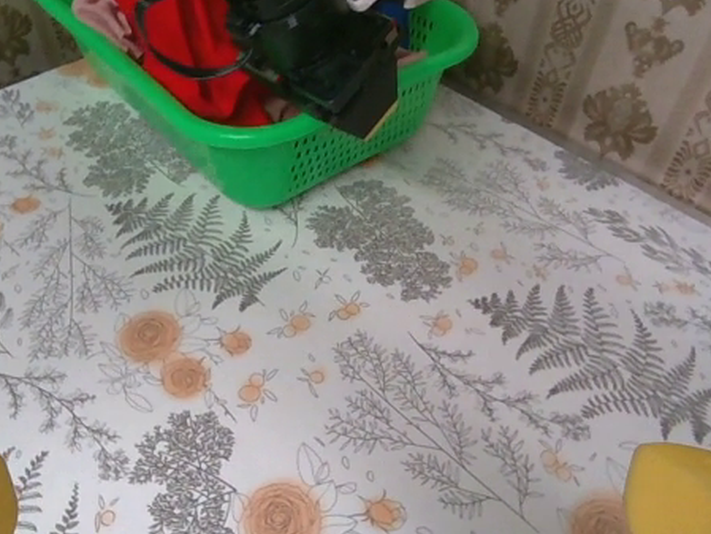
**Question:** Estimate the distance from the camera to the counter at (277, 385). A rough figure will do.
**Answer:** The counter at (277, 385) sits about 380 millimeters away.

**Question:** Which is nearer to us in this shot, the surface at (165, 146) or the surface at (75, 360)?
**Answer:** The surface at (75, 360).

**Question:** Based on this photo, what's the distance between the surface at (418, 144) and the counter at (277, 385)? A rough figure will do.
**Answer:** About 268 millimeters apart.

**Question:** Quick one: depth of the surface at (184, 297)? A rough figure will do.
**Answer:** About 421 millimeters.

**Question:** How far into the scene is the surface at (206, 350), counting from the camera? A rough figure will do.
**Answer:** Somewhere near 394 millimeters.

